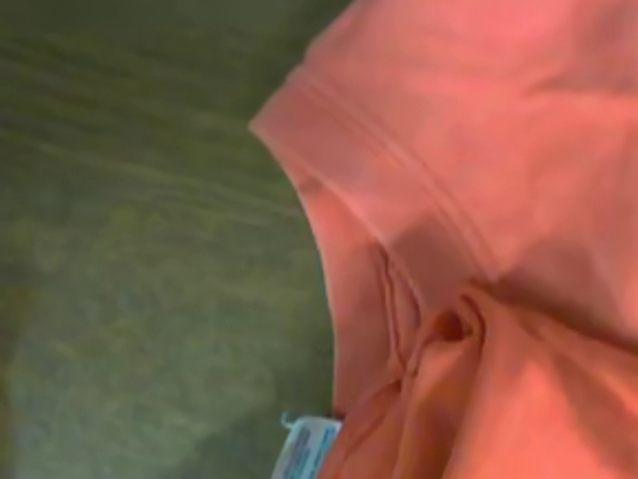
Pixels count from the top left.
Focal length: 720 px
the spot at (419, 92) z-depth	7.9 in
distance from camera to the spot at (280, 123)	8.2 in
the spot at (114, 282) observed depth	8.3 in
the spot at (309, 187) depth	8.0 in
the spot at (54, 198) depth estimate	8.6 in
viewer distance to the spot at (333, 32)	8.2 in
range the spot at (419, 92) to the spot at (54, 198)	4.2 in
